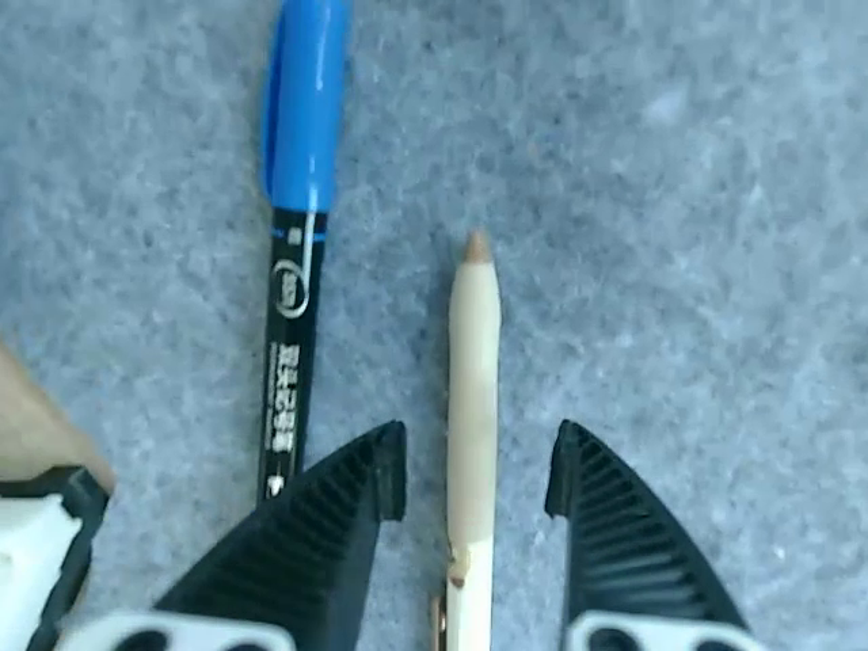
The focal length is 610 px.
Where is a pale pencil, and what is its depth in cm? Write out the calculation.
Location: (472, 341)
Edge pixels: (446, 440), (497, 441)
Size in pixels = √((497 − 446)² + (441 − 440)²) = 51 px
Real size ≈ 1.1 cm
Distance = focal length × real size ÷ size in pixels = 610 × 1.1 ÷ 51 = 13.2 cm
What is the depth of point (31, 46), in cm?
12.1
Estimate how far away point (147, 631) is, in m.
0.070
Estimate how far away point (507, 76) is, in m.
0.122
